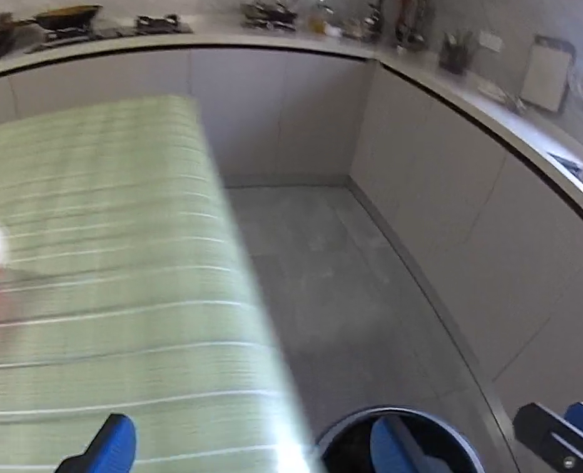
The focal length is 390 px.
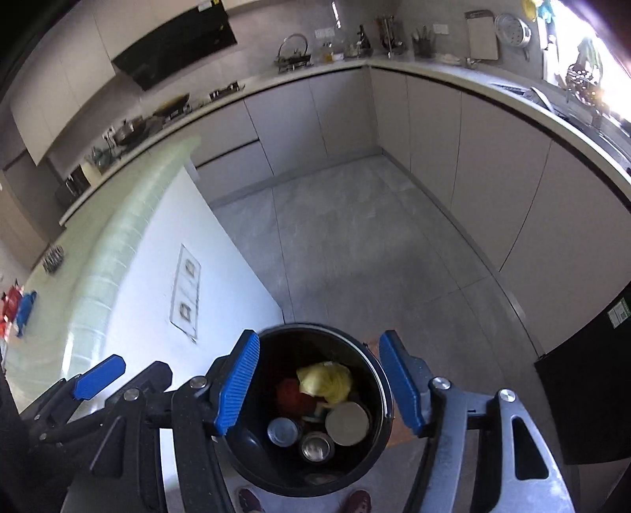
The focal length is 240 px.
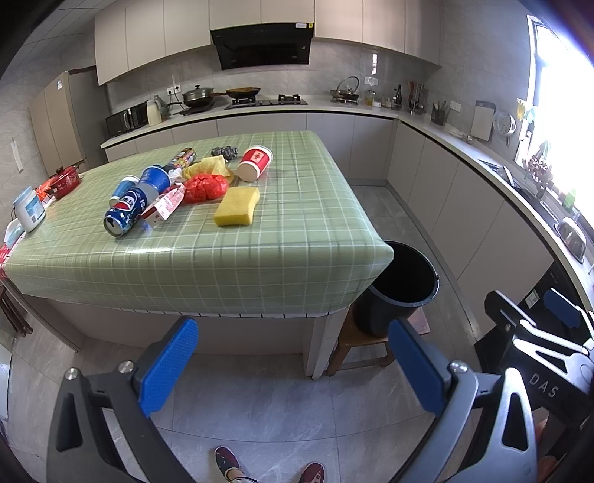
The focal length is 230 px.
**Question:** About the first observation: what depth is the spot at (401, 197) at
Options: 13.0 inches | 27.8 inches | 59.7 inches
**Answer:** 59.7 inches

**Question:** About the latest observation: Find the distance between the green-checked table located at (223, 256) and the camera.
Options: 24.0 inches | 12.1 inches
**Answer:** 12.1 inches

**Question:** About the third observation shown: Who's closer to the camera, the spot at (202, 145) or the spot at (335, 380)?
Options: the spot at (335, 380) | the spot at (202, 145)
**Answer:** the spot at (202, 145)

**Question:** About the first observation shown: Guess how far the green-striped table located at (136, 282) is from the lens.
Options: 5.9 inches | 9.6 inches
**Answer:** 9.6 inches

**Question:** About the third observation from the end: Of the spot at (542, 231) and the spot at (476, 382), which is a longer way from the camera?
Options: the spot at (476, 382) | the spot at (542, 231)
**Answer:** the spot at (476, 382)

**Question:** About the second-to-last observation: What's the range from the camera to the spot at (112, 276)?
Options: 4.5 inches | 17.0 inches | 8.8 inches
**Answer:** 8.8 inches

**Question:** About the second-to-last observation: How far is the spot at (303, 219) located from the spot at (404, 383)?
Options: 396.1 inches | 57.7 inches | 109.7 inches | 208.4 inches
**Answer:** 57.7 inches

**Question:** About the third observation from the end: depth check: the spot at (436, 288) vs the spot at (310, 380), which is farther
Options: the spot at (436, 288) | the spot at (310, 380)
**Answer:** the spot at (436, 288)

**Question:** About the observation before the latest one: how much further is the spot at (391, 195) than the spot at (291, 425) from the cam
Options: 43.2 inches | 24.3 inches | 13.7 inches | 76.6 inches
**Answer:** 43.2 inches

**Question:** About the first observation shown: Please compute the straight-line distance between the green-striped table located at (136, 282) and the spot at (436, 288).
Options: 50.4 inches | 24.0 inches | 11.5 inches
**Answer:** 50.4 inches

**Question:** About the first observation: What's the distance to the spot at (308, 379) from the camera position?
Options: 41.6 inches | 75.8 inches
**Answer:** 41.6 inches

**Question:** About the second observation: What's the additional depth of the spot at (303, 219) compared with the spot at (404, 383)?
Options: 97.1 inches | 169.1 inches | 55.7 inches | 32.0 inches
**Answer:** 55.7 inches

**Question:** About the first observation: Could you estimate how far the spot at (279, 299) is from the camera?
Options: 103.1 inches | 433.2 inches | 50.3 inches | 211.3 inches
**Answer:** 50.3 inches

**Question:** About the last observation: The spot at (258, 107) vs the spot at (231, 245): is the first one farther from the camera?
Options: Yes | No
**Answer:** Yes

